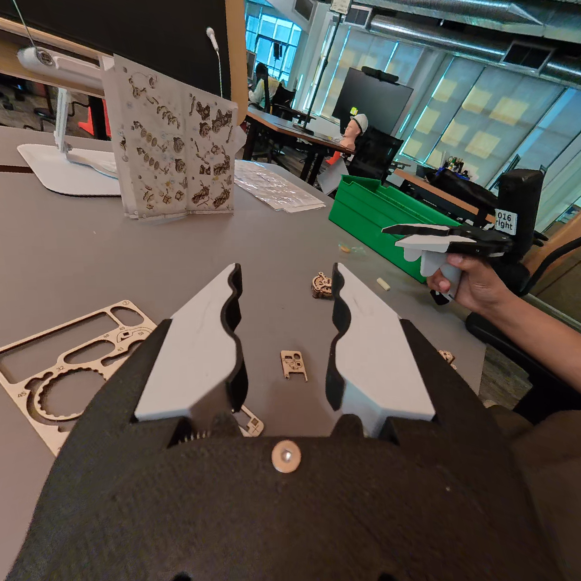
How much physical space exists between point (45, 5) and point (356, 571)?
16.85 inches

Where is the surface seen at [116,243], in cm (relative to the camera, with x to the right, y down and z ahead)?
(-20.0, -5.4, 28.0)

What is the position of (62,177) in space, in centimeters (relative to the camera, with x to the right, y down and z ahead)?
(-31.6, -15.7, 33.8)

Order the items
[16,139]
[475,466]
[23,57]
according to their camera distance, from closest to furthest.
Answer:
[475,466] < [23,57] < [16,139]

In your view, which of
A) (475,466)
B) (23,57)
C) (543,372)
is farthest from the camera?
(543,372)

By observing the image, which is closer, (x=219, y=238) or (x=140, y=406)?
(x=140, y=406)

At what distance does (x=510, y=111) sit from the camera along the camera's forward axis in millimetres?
4944

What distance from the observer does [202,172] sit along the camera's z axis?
1.229 feet

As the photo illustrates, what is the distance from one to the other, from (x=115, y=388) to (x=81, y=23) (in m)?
0.38

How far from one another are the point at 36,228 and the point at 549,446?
555mm

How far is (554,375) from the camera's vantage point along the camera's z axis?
0.33 m

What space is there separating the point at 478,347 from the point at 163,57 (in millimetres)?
591

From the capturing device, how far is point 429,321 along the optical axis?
15.40 inches

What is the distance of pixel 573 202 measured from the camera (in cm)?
446.3

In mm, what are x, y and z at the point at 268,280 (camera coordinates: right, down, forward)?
(-30, -14, 326)

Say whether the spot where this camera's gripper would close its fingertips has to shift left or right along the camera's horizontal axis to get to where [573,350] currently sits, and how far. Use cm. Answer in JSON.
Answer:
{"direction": "right", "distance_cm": 36.3}

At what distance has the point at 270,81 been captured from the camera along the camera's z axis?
3602mm

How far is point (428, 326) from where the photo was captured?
1.240ft

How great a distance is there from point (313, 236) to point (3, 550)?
0.47 metres

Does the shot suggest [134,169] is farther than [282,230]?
No

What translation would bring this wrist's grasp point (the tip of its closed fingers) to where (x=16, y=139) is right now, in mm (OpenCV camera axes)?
(-426, -221, 226)

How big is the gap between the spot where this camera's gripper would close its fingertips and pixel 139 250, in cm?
22.3

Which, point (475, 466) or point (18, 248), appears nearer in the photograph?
point (475, 466)

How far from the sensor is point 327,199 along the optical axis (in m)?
0.74

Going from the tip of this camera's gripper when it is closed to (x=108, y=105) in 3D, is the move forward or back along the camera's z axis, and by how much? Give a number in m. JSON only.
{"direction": "forward", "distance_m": 0.114}

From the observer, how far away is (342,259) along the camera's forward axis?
1.490ft

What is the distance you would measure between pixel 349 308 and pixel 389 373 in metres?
0.03
